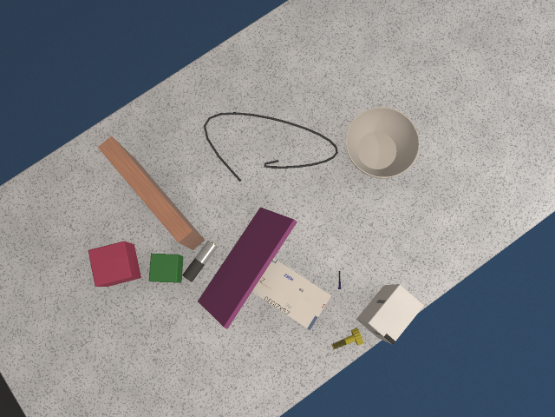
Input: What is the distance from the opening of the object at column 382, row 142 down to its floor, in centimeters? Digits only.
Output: 4.3
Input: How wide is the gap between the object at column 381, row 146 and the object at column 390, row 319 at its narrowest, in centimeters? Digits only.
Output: 15.4
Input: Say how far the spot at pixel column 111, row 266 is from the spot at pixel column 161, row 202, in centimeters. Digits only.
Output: 12.9
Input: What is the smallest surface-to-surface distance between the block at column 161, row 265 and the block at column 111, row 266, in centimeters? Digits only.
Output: 2.1
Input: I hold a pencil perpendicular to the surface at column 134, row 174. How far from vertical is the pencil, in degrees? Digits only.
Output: 1
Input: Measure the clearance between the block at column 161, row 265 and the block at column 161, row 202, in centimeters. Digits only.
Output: 1.7
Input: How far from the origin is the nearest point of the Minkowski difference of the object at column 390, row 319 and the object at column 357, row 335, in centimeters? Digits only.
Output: 0.9
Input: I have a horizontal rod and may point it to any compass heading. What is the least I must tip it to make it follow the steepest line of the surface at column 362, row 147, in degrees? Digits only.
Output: 1
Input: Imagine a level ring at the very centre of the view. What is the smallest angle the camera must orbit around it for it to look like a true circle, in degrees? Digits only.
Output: 10
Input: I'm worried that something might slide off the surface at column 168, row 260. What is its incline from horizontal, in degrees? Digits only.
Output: 0
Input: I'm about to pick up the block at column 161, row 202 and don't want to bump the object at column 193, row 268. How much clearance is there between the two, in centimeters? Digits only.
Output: 0.5
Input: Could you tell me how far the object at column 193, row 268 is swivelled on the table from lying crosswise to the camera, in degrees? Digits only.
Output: 54
